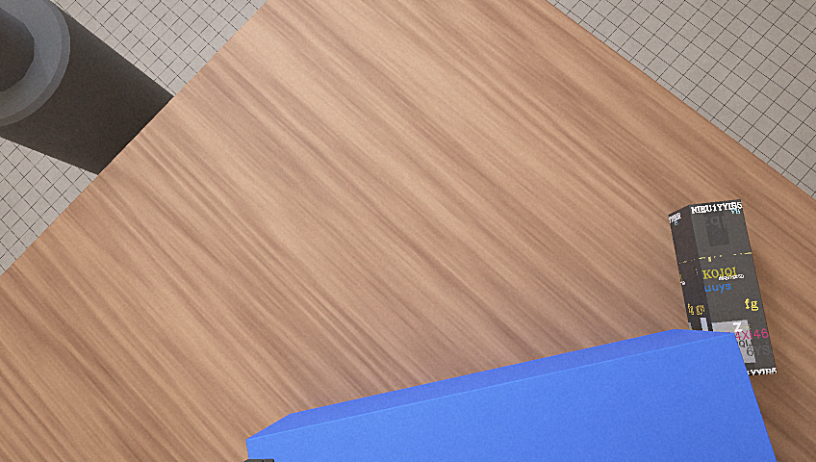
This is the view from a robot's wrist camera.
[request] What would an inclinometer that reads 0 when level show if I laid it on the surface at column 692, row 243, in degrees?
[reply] 88
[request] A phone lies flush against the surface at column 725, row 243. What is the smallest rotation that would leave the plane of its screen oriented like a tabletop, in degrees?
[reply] 0
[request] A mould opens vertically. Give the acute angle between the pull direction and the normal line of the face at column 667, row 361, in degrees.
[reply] 0
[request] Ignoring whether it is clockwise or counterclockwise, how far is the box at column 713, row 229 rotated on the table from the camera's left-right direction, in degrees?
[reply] 84
